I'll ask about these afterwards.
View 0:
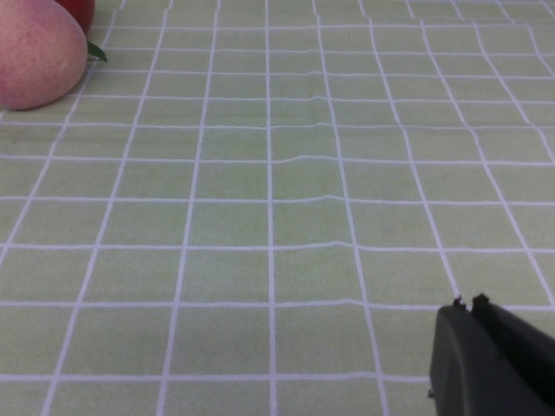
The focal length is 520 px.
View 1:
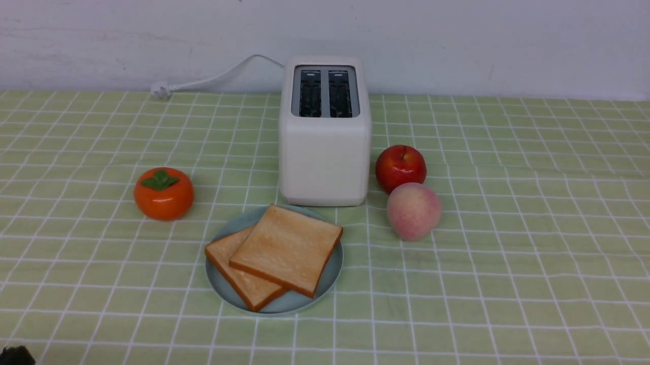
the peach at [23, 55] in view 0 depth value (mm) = 349
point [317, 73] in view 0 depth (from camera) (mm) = 431
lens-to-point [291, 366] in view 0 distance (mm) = 239
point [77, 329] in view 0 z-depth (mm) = 250
